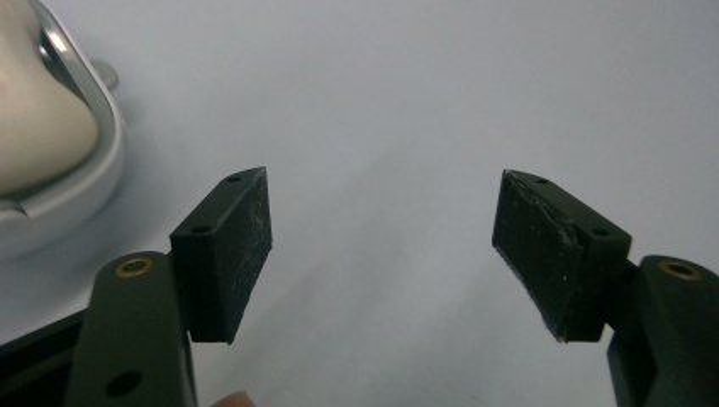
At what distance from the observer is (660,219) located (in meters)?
0.182

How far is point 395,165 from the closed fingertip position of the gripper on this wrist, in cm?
7.4

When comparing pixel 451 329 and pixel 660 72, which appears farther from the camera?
pixel 660 72

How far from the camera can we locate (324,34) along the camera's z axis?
0.679 ft

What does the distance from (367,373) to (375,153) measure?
0.324 feet

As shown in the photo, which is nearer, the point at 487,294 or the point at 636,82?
the point at 487,294

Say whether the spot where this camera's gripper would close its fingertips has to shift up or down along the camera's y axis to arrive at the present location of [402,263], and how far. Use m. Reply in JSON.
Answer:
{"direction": "down", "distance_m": 0.031}

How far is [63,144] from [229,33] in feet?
0.372

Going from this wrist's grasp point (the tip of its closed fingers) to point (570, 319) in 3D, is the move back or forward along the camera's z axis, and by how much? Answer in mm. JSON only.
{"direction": "back", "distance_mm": 30}

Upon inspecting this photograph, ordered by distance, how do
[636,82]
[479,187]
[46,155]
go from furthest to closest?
[636,82] > [479,187] > [46,155]

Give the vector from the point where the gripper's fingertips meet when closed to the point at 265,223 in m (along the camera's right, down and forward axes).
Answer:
(-0.031, 0.010, -0.005)

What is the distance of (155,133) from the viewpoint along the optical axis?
0.174 m

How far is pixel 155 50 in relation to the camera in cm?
19.3

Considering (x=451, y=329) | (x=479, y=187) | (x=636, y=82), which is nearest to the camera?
(x=451, y=329)

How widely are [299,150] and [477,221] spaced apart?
0.299 feet

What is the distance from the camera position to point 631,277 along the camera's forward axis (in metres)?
0.074

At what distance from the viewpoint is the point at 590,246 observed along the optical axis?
0.072 meters

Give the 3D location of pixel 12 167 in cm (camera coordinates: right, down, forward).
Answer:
(-10.6, -1.1, 11.2)

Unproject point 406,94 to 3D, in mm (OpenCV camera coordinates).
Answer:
(25, -59, 197)

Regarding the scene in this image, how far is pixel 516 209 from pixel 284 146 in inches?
4.57

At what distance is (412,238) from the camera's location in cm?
16.6

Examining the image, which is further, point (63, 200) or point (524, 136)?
point (524, 136)

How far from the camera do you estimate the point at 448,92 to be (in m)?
0.200

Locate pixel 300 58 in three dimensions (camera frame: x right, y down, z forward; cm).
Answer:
(-3.2, -7.9, 19.9)

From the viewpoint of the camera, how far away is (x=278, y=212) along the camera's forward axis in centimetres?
16.5

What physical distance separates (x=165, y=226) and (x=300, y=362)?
0.081m

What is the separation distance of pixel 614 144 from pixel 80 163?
245 millimetres
